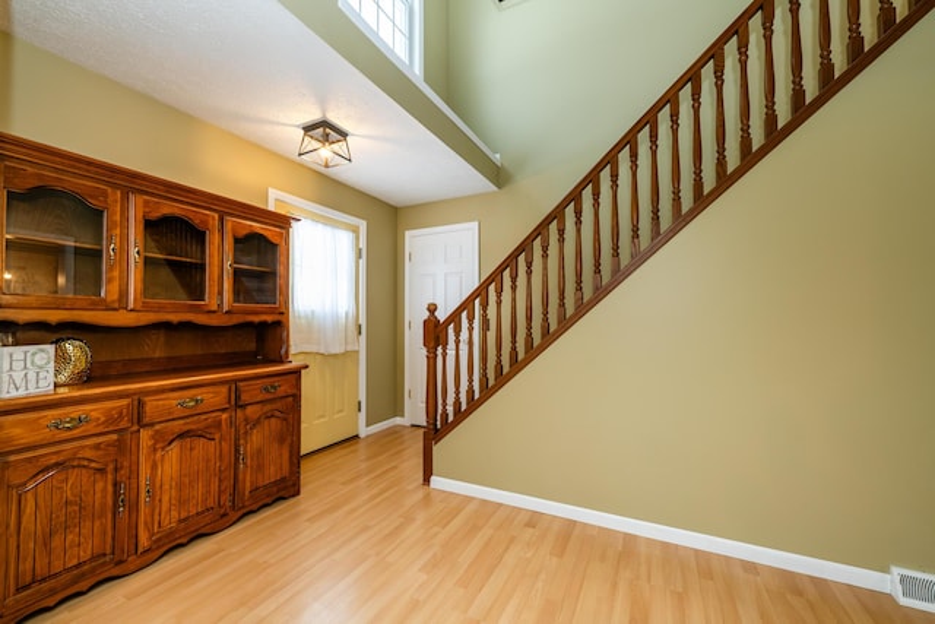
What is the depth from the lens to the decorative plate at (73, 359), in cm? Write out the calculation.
Edges: (72, 337), (72, 385)
Actual size across the line of sight ~ 22.8 cm
Apparent size = 385 - 337 = 48 px
Focal length ~ 380 px
Distance from the camera = focal length * actual size / apparent size = 380 * 22.8 / 48 = 180.5 cm
